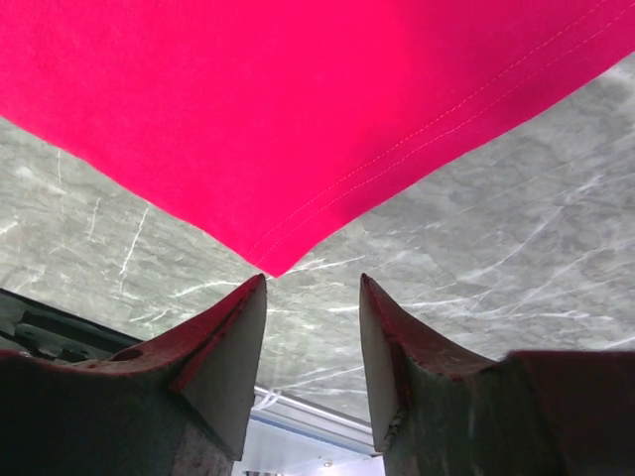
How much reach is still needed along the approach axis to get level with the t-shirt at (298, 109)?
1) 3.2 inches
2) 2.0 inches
2
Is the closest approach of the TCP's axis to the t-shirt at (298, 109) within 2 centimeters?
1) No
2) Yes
1
